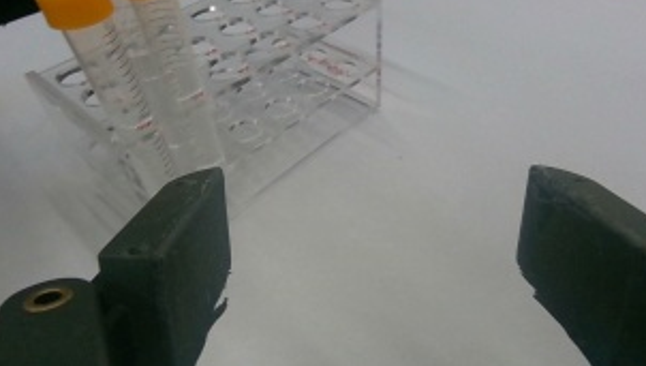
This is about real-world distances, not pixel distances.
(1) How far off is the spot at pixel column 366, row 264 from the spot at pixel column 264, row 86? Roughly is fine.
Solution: 12 centimeters
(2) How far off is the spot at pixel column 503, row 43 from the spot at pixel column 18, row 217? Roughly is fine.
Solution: 33 centimeters
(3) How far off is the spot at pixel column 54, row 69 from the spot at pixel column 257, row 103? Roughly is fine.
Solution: 9 centimeters
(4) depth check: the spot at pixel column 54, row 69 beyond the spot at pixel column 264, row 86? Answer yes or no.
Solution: no
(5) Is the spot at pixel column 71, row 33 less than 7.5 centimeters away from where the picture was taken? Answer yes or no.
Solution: no
